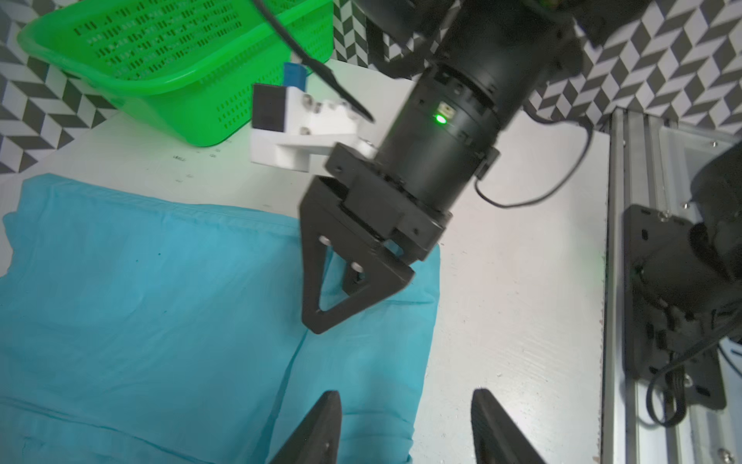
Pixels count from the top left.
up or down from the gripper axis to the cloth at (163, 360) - Down
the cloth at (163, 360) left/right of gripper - Left
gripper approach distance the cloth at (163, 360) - 86mm
